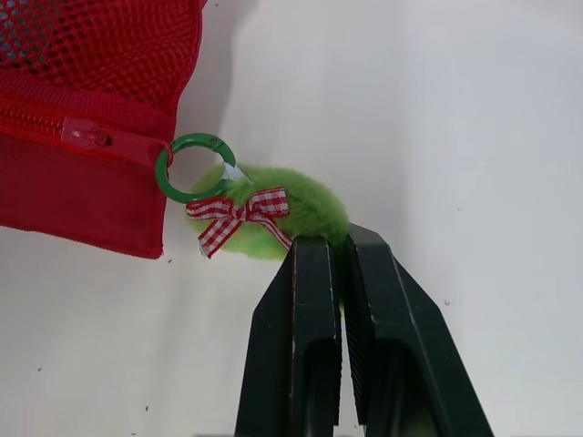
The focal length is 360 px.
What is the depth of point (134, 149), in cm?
11.4
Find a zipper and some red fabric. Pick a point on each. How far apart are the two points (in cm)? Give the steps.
Zipper: at (51, 127), depth ≈ 11.2 cm
Red fabric: at (110, 63), depth ≈ 13.0 cm
Offset across the image ≈ 3.0 cm
Depth offset = 13.0 − 11.2 = 1.8 cm
Distance = √(offset across the image² + depth offset²) = √(3.0² + 1.8²) = 3.5 cm
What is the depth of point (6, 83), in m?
0.115
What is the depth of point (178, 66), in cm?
13.9
